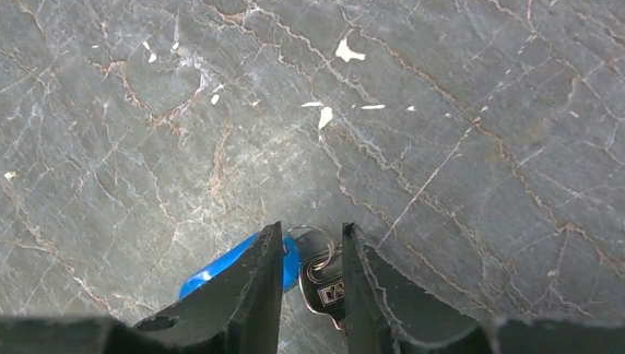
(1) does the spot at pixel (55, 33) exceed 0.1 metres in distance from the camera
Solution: yes
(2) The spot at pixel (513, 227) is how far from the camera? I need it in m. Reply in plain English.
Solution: I'd say 0.155 metres.
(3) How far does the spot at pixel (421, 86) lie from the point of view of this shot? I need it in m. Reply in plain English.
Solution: 0.165 metres from the camera.
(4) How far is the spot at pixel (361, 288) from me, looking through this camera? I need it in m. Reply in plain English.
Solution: The depth is 0.095 metres.
